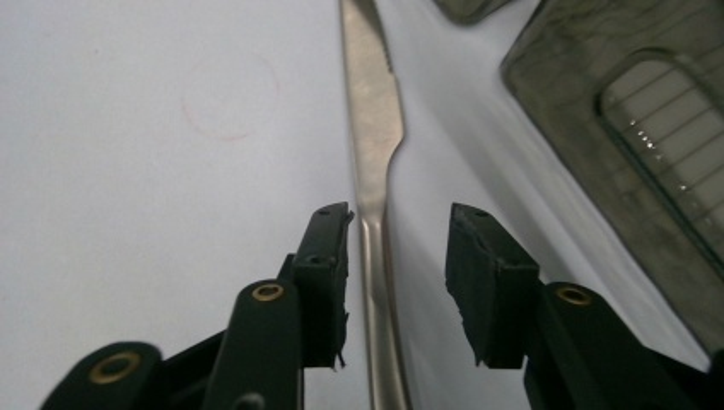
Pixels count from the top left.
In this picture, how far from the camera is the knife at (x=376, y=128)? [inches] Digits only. 5.6
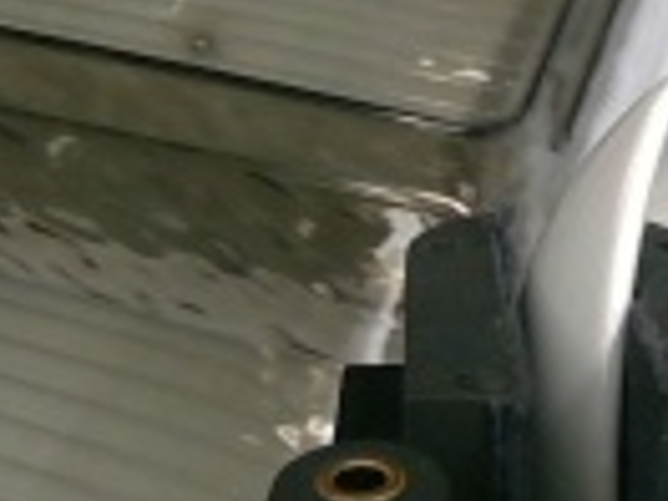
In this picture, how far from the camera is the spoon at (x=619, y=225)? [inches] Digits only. 3.8
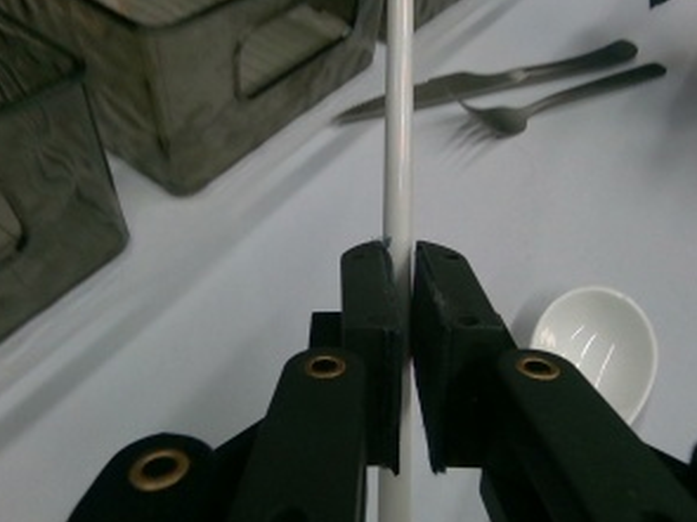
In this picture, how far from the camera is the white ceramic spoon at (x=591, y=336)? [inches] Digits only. 7.8
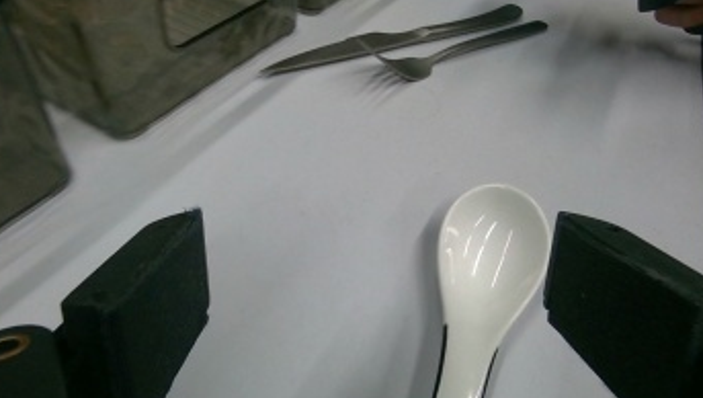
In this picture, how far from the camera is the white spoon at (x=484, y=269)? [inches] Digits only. 7.3
